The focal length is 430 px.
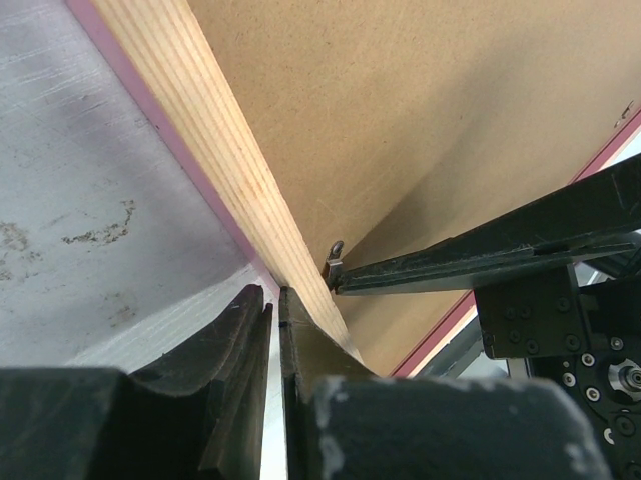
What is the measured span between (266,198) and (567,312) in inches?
5.34

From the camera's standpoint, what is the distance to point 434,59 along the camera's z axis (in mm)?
161

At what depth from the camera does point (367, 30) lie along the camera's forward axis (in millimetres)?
131

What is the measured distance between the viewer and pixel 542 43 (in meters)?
0.213

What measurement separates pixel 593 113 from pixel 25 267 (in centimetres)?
35.7

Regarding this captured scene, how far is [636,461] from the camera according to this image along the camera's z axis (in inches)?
6.39

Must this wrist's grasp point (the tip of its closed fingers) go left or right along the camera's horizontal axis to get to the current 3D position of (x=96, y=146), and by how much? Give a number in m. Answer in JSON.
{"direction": "left", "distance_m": 0.035}

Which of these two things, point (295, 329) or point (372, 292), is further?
point (372, 292)

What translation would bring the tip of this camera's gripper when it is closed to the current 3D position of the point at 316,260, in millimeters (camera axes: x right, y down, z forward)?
(15, -10, 32)

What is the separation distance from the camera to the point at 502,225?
0.576 ft

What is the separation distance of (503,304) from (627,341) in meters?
0.048

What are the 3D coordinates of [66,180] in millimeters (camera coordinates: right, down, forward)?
(-59, -14, 96)

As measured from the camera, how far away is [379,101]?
0.154 m

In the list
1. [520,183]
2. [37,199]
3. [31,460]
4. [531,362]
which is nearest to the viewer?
[31,460]

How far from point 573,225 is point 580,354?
0.198ft

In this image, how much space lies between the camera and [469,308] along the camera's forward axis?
0.345 m

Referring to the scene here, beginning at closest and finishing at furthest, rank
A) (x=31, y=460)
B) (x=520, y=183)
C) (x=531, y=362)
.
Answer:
(x=31, y=460), (x=531, y=362), (x=520, y=183)

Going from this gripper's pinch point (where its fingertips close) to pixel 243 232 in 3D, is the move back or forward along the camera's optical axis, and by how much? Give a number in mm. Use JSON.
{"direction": "back", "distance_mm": 19}

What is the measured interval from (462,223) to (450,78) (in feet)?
0.374

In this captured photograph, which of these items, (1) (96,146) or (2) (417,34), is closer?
(1) (96,146)

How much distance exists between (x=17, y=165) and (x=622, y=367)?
0.692ft

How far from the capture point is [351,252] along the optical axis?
0.196 meters

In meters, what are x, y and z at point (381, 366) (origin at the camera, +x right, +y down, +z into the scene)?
(0.042, 0.089, 0.306)

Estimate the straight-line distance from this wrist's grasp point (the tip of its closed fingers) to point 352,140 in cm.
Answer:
6.1

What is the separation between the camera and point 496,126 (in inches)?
8.99

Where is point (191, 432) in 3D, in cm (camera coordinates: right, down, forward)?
(-1.5, 2.3, 4.9)

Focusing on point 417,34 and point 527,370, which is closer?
point 417,34
